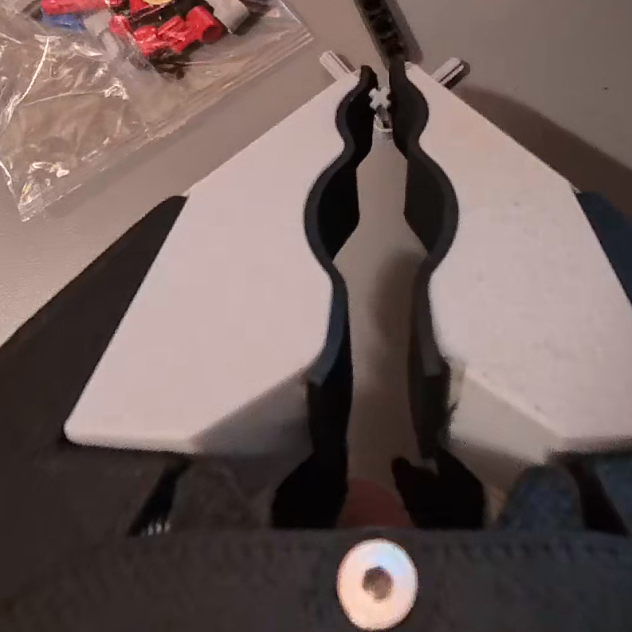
The spot at (508,169) appears at a camera distance of 0.095 m.
The spot at (488,322) has a depth from the camera of 0.077 m.
The scene depth at the spot at (8,417) is 0.074 m.
From where the picture was taken, the spot at (458,358) is about 0.073 m away.
